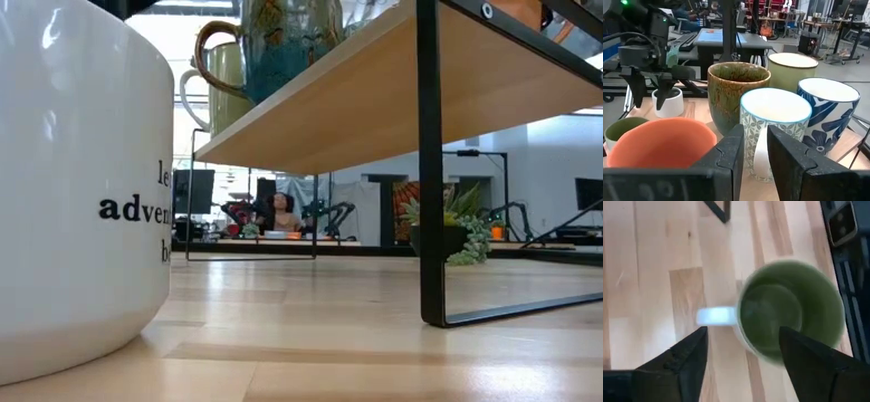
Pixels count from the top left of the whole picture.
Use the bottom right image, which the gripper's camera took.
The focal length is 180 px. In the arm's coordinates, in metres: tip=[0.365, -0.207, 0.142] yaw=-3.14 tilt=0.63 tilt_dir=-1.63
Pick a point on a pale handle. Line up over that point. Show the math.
Pale handle: pixel (714, 315)
Going straight down, the gripper lands at: (731, 345)
Error right in the picture ≈ -0.023 m
Error up in the picture ≈ 0.037 m
Picture right, in the arm's axes = (cos(yaw), sin(yaw)) = (cos(-3.14), sin(-3.14)) = (-1.000, -0.002)
Picture up, in the arm's axes = (-sin(yaw), cos(yaw)) = (0.002, -1.000)
Move = error right × picture right + error up × picture up = -0.023 × (-1.000, -0.002) + 0.037 × (0.002, -1.000) = (0.023, -0.037) m
Goal = tip + move = (0.365, -0.207) + (0.023, -0.037) = (0.388, -0.244) m
Distance to move = √(0.023² + (-0.037)²) = 0.044 m
Lined up already (within 0.02 m)? 0.044 ≥ 0.02, so no
